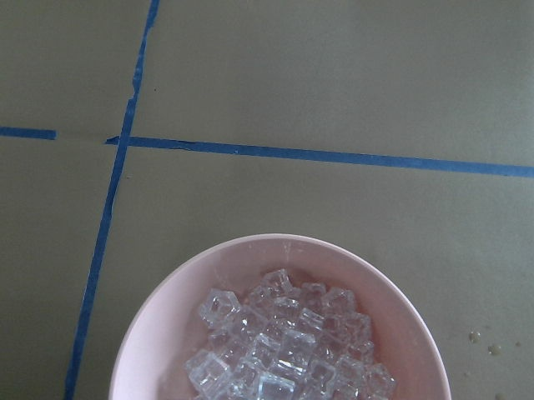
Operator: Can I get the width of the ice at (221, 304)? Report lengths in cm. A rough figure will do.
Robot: 3 cm.
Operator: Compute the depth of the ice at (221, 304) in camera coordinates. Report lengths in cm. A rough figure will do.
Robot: 30 cm.
